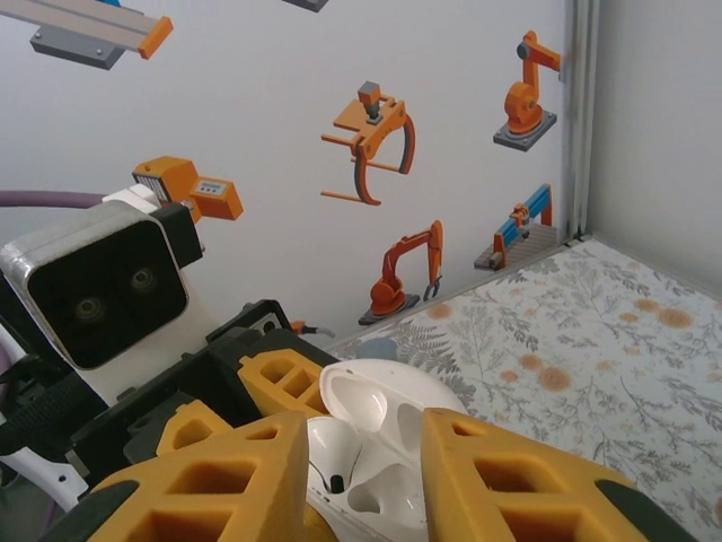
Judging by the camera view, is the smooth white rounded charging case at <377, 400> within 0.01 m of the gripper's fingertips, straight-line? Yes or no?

No

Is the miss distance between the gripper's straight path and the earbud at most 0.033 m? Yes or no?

Yes

